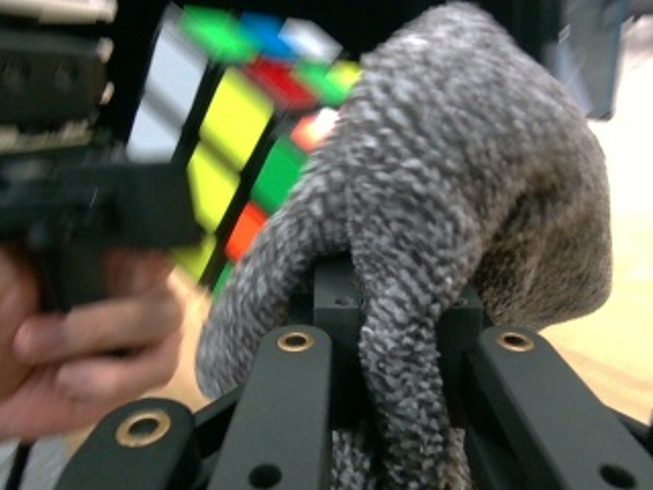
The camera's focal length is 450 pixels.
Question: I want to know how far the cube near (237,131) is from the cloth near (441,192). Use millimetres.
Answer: 81 mm

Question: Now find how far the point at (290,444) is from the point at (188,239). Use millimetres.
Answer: 68 mm

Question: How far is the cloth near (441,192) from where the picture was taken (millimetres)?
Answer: 75 mm

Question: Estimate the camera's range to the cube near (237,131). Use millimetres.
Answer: 136 mm

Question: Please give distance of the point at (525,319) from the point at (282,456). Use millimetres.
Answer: 90 mm

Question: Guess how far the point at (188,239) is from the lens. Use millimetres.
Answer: 107 mm

